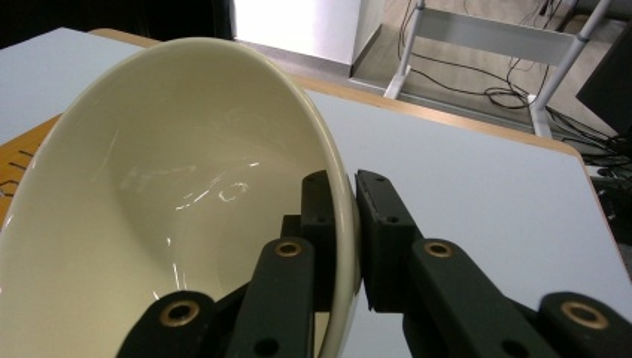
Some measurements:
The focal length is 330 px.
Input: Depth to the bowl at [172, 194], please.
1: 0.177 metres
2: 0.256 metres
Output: 1
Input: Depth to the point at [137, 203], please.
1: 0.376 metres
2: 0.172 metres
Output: 2
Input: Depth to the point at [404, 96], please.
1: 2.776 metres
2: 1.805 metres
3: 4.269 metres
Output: 2
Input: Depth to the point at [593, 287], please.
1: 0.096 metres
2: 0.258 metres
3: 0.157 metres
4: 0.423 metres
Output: 2
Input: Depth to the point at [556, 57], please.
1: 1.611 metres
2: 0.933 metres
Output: 1
